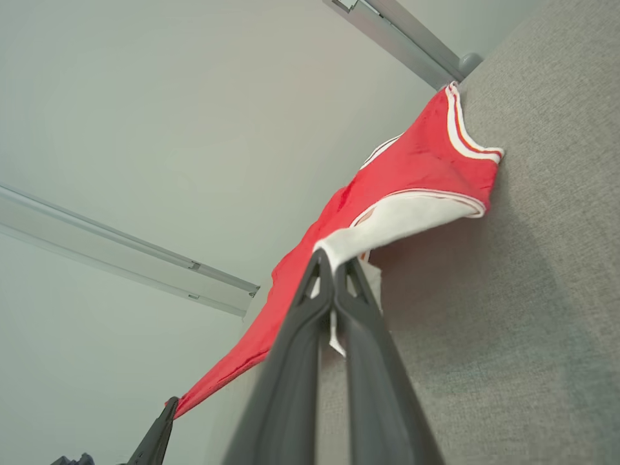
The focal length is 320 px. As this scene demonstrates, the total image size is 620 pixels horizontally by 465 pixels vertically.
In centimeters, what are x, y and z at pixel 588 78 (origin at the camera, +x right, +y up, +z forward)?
(15.8, 8.7, 16.7)

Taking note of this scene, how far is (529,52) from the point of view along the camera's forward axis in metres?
0.218

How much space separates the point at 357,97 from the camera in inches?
25.49

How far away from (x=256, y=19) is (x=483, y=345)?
0.628 metres

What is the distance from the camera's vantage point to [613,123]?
0.145m

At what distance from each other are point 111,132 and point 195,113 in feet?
0.778

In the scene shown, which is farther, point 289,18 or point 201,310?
point 201,310

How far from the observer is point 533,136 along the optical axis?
0.603ft

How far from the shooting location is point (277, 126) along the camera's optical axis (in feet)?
2.373

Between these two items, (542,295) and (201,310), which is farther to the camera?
(201,310)

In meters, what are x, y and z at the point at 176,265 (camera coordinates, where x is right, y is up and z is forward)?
(-0.474, -0.116, 1.155)

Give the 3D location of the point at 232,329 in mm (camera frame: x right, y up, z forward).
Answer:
(-272, -342, 1137)

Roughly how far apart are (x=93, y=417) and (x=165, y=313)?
32.8 cm

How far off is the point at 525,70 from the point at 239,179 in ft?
2.380

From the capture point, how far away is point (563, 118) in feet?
0.561

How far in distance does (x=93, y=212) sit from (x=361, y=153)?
0.847m

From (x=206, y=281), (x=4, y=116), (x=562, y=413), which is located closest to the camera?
(x=562, y=413)

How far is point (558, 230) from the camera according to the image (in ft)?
0.492

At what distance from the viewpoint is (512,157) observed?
19.2 centimetres

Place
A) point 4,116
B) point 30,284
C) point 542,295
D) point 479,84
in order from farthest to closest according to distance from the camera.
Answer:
point 30,284
point 4,116
point 479,84
point 542,295

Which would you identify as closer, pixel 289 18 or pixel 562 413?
pixel 562 413

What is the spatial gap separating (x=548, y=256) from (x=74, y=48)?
2.838ft

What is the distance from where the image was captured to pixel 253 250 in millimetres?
1070
